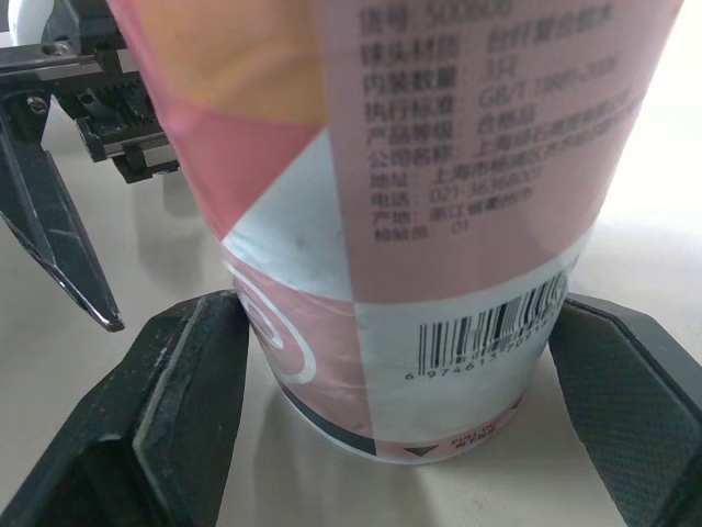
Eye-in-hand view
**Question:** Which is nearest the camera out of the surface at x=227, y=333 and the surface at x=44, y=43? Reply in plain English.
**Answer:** That's the surface at x=227, y=333.

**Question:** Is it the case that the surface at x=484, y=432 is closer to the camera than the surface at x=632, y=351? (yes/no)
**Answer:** No

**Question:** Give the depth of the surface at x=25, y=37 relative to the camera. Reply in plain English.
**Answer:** Looks like 13.0 cm.

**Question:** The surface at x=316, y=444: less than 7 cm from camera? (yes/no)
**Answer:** No

